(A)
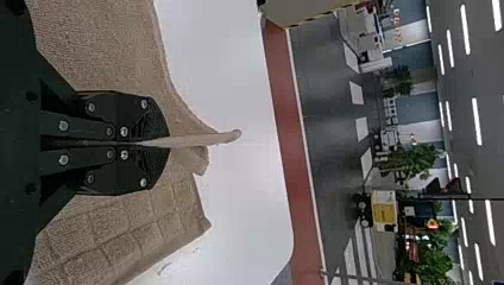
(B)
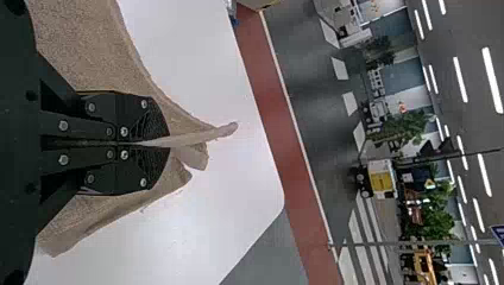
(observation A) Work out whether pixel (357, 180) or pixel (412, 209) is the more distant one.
pixel (412, 209)

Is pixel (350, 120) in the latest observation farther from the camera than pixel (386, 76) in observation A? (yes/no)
no

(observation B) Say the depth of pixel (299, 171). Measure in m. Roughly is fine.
3.0 meters

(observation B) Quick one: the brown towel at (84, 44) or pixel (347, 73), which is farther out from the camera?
pixel (347, 73)

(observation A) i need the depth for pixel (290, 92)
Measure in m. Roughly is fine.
3.0 meters

